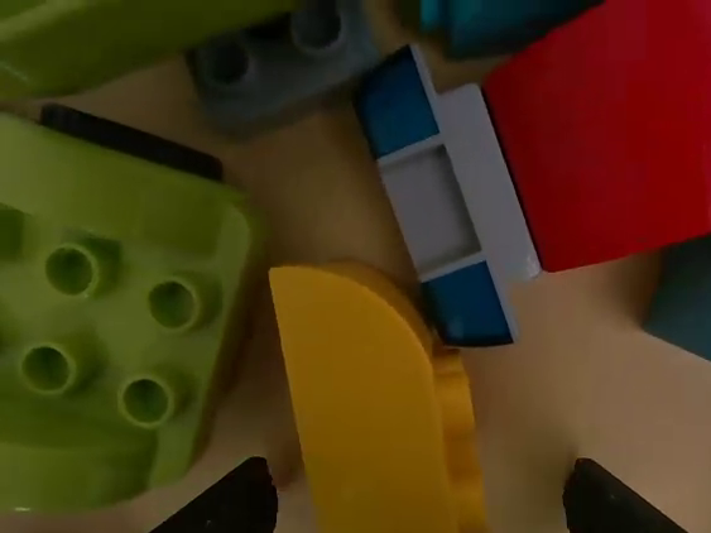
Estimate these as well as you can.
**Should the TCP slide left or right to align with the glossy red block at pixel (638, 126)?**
right

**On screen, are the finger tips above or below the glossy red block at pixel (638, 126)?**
below

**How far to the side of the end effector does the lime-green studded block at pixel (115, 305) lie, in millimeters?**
left: 48

